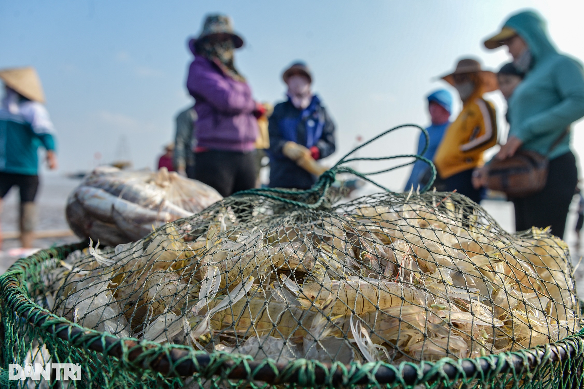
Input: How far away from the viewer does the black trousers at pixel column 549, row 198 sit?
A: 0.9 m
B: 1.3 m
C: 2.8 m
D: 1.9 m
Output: D: 1.9 m
